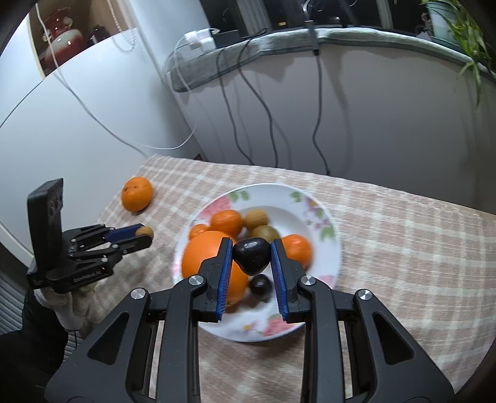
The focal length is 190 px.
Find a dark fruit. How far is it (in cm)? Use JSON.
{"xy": [252, 256], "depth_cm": 11.3}
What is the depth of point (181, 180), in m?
0.358
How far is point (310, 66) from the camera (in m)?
0.288
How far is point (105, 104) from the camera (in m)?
0.346
